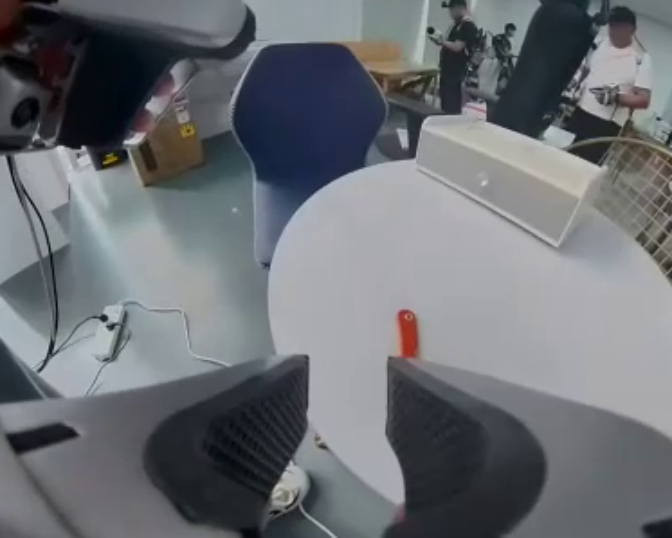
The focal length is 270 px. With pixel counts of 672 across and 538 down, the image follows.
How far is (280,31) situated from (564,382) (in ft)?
10.522

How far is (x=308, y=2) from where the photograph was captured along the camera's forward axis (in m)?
2.026

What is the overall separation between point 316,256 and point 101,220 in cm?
182.2

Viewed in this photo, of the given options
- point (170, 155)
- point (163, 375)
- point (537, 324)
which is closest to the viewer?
point (537, 324)

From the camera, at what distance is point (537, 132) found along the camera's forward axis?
2.155 feet

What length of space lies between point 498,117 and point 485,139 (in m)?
0.436

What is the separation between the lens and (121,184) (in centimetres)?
165.1

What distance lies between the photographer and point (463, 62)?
2220 mm

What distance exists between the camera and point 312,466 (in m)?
0.706

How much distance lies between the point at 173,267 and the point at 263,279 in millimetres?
440

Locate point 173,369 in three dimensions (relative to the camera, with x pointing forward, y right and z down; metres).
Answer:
(0.855, -0.552, 0.356)

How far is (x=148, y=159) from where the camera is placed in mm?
1522

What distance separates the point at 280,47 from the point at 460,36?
2.737 m

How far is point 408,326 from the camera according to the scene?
0.692ft

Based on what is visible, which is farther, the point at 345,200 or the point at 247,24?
the point at 345,200

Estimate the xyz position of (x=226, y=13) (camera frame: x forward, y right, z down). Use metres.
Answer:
(0.073, -0.044, -0.095)

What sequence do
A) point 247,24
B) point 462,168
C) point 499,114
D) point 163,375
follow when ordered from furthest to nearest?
1. point 163,375
2. point 499,114
3. point 462,168
4. point 247,24

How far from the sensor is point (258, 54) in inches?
23.53

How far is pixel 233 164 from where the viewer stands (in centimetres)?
181.5

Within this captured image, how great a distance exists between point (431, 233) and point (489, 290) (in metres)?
0.093

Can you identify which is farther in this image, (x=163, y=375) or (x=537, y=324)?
(x=163, y=375)

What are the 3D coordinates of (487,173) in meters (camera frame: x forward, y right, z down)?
(0.296, 0.190, -0.116)
